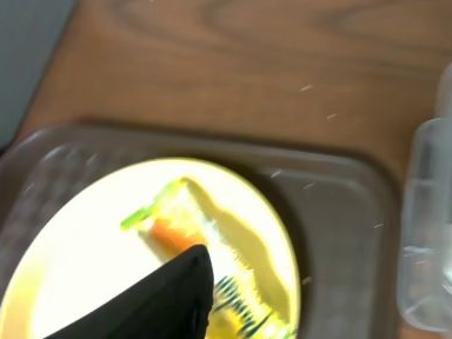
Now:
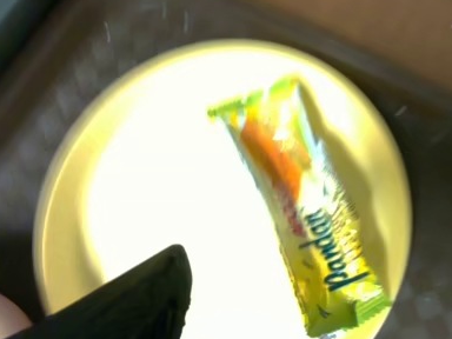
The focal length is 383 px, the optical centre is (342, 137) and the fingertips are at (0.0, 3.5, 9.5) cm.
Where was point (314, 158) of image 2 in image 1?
[210, 235]
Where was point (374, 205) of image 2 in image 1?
[269, 257]
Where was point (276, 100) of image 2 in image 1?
[170, 199]
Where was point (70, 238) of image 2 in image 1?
out of view
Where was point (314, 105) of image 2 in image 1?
[204, 193]
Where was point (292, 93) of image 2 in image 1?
[182, 190]
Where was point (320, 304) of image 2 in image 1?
out of view
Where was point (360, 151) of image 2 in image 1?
[249, 217]
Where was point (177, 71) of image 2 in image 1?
[89, 198]
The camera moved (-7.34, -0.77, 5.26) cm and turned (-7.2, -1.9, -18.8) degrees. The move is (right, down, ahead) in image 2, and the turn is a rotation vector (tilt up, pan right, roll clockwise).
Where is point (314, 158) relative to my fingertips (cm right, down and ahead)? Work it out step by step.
Match in image 1: (210, 235)
Lens distortion: small
Corrected for the turn = (210, 235) rotated by (7.2, 1.9, 18.8) degrees = (210, 141)
Shift in x = 210 - 314 = -104 px
Pixels from centre = 210 - 342 = -132 px
Depth = (focal length · move right - pixels from centre · move ahead) / shift = (383 · (-7.34) - (-132) · 5.26) / (-104) = (-2811.22 - (-694.32)) / (-104) = -2116.9 / (-104) = 20.4 cm
Right of the camera = (x - centre x) · depth / focal length = (314 - 342) · 20.4 / 383 = -1.5 cm
Down from the camera = (y - centre y) · depth / focal length = (158 - 137) · 20.4 / 383 = 1.1 cm
From the fingertips = (right, down, depth) - fingertips = (-1.5, 1.1, 20.4) - (0.0, 3.5, 9.5) = (-1.5, -2.4, 10.9) cm
Between the fingers? no
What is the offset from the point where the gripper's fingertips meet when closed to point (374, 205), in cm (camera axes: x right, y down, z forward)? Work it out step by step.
Match in image 1: (269, 257)
Lens distortion: small
Corrected for the turn = (269, 257) rotated by (7.2, 1.9, 18.8) degrees = (258, 180)
Shift in x = 258 - 374 = -116 px
Pixels from centre = 258 - 342 = -84 px
Depth = (focal length · move right - pixels from centre · move ahead) / shift = (383 · (-7.34) - (-84) · 5.26) / (-116) = (-2811.22 - (-441.84)) / (-116) = -2369.38 / (-116) = 20.4 cm
Right of the camera = (x - centre x) · depth / focal length = (374 - 342) · 20.4 / 383 = 1.7 cm
Down from the camera = (y - centre y) · depth / focal length = (205 - 137) · 20.4 / 383 = 3.6 cm
From the fingertips = (right, down, depth) - fingertips = (1.7, 3.6, 20.4) - (0.0, 3.5, 9.5) = (1.7, 0.1, 10.9) cm
Between the fingers? no
